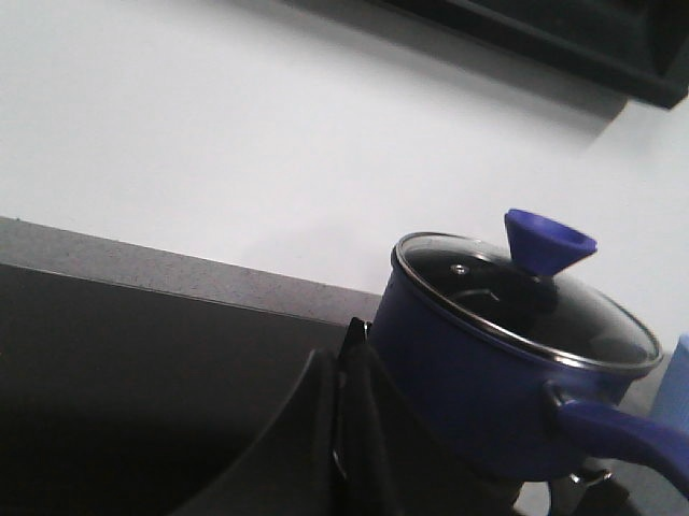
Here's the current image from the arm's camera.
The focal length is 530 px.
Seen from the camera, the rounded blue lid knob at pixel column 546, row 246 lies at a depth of 308 millimetres.
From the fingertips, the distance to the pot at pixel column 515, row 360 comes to 182 millimetres.
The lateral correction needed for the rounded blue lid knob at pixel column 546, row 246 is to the right.
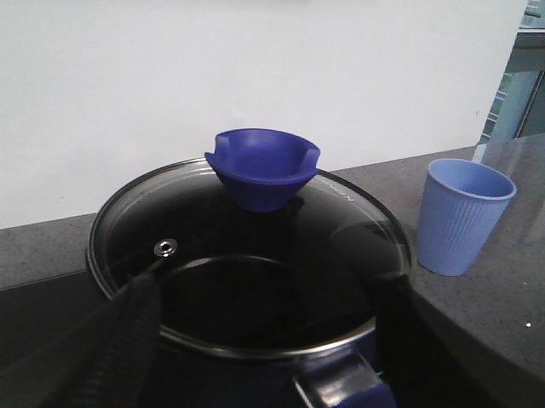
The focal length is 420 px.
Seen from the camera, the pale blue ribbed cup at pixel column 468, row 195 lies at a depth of 382 millimetres.
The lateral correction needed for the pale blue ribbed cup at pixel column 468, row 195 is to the right.
